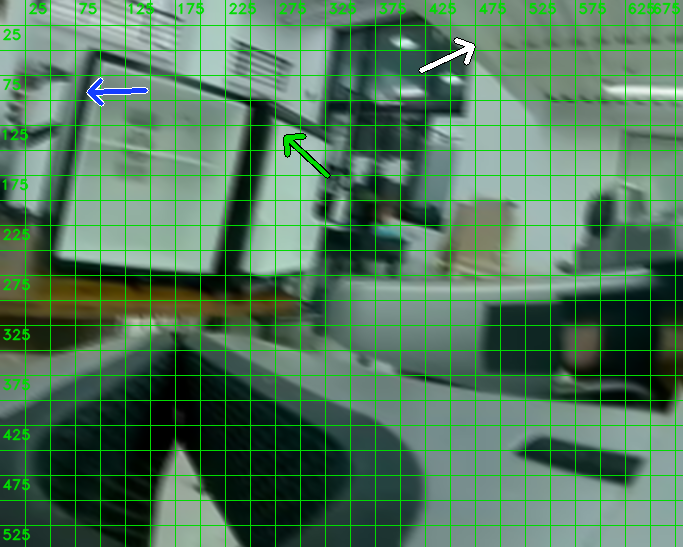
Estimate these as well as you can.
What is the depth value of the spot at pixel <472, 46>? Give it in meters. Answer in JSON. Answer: {"result_m": 4.018}
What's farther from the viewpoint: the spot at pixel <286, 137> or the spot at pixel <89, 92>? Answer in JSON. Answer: {"result": "spot at pixel <286, 137>"}
